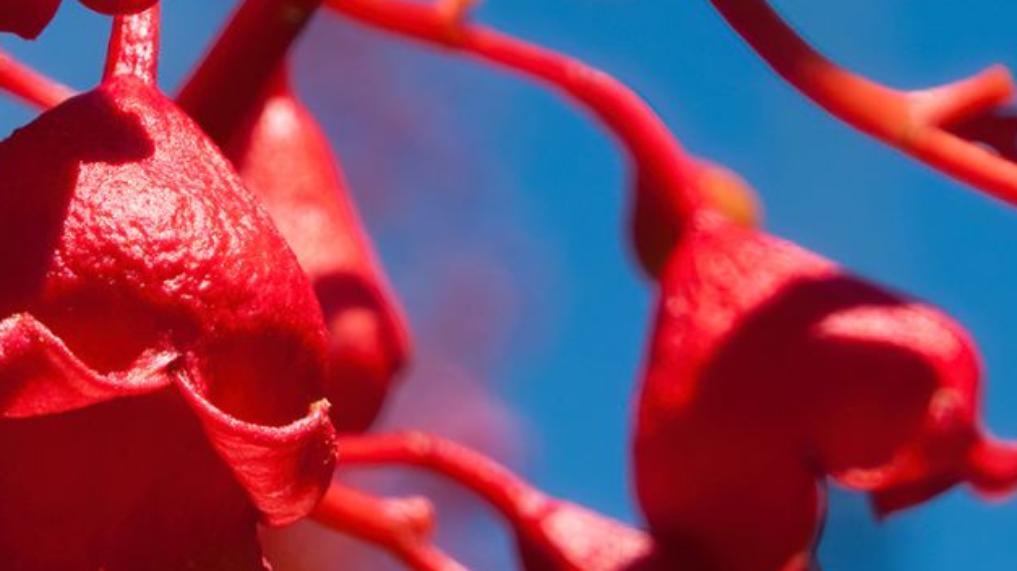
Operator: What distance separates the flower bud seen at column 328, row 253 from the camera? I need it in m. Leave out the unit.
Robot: 0.149
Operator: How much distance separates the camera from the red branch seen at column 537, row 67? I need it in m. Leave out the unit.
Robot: 0.156
